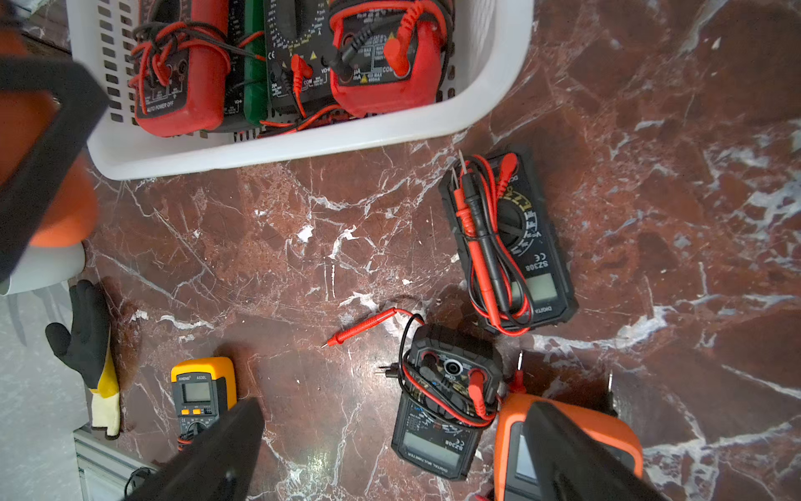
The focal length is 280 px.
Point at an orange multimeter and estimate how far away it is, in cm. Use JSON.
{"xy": [204, 383], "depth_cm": 33.3}
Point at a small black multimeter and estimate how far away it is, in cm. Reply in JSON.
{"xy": [435, 442], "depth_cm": 22.4}
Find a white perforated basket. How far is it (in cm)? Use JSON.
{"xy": [493, 25], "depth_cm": 12.2}
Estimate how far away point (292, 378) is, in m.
0.322
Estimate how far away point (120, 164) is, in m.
0.234
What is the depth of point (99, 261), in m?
0.460
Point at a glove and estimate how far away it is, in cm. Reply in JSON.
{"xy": [81, 350], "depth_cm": 44.5}
